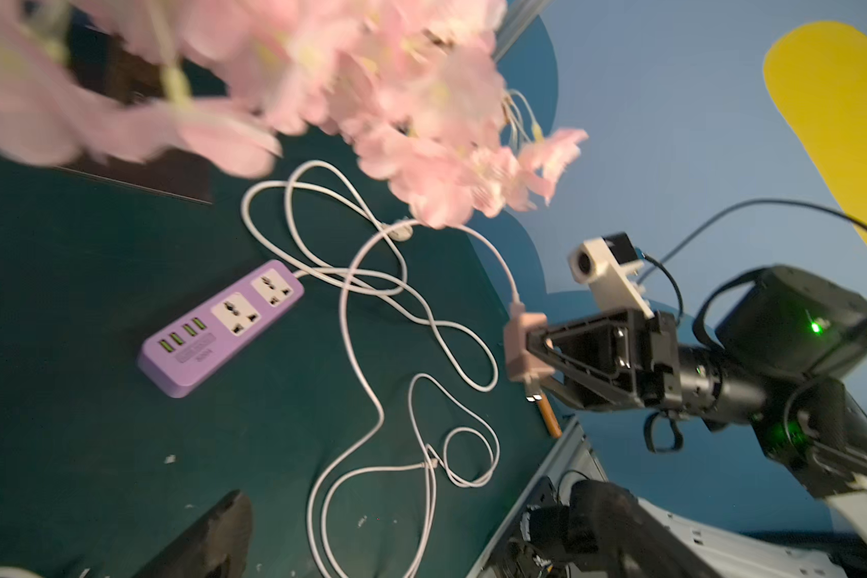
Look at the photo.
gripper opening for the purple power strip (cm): 5
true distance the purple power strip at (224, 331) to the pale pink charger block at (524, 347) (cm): 26
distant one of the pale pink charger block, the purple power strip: purple power strip
